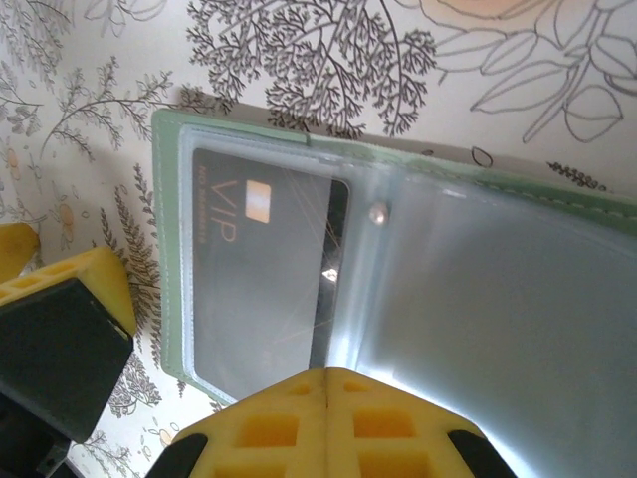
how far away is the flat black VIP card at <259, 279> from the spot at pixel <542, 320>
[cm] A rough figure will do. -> 8
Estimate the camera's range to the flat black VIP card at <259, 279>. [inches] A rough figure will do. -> 5
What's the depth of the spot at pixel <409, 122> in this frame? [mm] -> 91
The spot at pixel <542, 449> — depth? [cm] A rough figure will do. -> 9
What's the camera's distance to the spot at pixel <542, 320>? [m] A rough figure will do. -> 0.08
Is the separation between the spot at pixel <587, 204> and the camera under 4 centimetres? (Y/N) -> N.
